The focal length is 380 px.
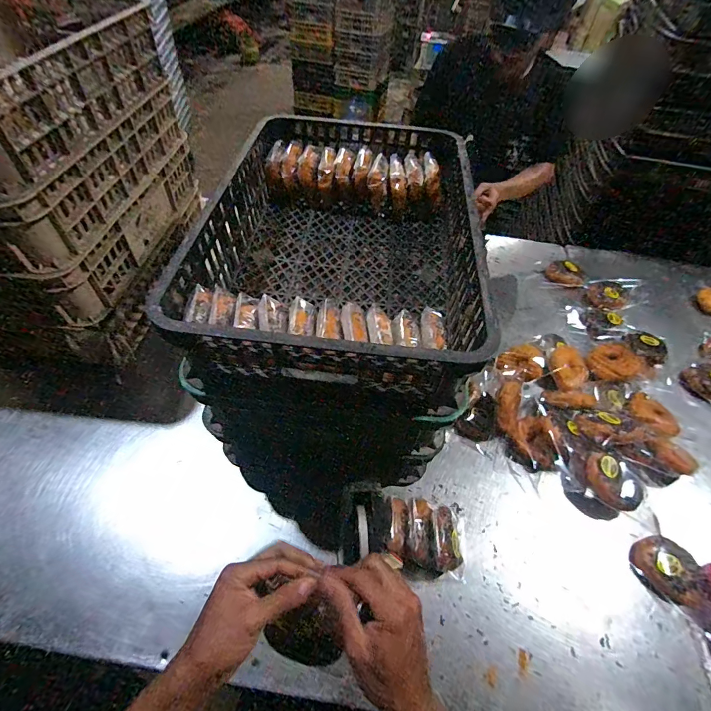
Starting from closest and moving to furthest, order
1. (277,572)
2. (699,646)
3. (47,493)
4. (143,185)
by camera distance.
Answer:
(277,572)
(699,646)
(47,493)
(143,185)

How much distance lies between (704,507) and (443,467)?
491mm

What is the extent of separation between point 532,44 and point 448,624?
128.1 cm

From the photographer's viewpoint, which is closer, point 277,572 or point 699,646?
point 277,572

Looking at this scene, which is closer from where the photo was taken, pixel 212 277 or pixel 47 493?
pixel 212 277

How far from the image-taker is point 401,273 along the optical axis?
0.703 metres

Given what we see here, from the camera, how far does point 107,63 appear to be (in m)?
0.681

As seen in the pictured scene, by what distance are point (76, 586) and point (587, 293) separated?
4.296ft

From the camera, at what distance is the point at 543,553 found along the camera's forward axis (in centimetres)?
65.3

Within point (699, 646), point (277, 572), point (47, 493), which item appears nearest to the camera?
point (277, 572)

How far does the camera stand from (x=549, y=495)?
2.329ft

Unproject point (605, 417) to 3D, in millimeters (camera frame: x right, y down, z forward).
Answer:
(494, 123, 744)

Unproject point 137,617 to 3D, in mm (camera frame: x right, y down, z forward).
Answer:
(-343, 412, 591)

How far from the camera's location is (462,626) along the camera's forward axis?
596 mm

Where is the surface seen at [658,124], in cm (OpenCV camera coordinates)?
(89.4, -68.0, 110.7)

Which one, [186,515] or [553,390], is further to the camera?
[553,390]

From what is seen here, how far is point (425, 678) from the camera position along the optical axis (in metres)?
0.331

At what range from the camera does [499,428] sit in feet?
2.541

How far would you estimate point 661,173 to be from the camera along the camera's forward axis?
3.809ft

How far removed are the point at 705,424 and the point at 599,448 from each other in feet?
1.204

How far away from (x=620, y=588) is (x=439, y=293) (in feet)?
1.885

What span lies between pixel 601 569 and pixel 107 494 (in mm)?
883

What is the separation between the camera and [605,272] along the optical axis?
113.5 cm
